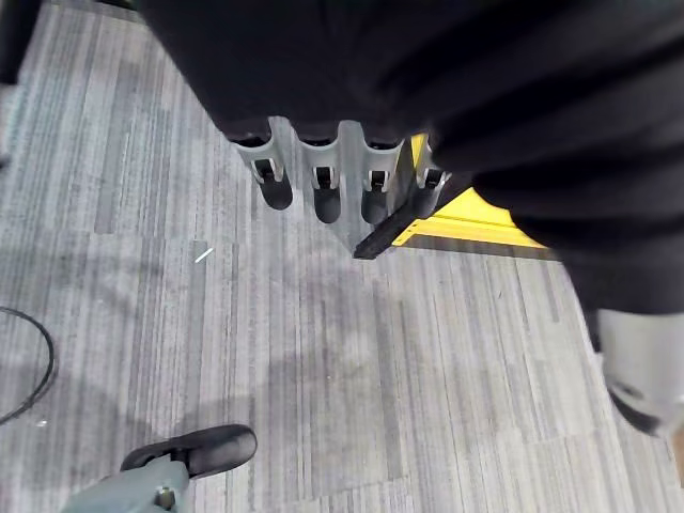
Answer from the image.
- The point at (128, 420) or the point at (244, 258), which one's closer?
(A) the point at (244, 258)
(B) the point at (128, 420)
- (B) the point at (128, 420)
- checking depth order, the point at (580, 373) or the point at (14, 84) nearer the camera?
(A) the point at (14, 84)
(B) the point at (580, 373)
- (A) the point at (14, 84)
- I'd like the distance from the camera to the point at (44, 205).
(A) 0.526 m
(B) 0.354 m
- (A) 0.526 m
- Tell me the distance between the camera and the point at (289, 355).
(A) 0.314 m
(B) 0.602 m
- (B) 0.602 m
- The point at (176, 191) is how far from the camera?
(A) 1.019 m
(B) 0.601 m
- (B) 0.601 m
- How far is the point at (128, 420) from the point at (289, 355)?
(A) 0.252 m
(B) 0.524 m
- (A) 0.252 m
